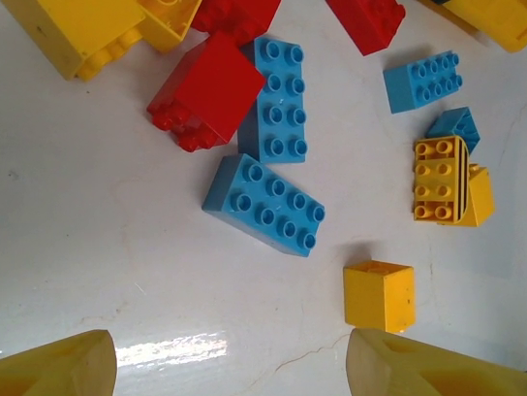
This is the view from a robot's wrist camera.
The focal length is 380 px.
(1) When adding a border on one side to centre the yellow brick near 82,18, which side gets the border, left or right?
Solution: left
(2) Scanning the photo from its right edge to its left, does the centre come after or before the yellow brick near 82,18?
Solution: before
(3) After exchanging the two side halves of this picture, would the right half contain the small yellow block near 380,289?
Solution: no
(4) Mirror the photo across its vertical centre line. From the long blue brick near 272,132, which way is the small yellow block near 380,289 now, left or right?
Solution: left
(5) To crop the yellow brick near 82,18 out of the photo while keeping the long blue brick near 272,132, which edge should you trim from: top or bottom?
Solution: top
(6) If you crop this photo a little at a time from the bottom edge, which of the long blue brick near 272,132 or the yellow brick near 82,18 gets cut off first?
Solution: the long blue brick
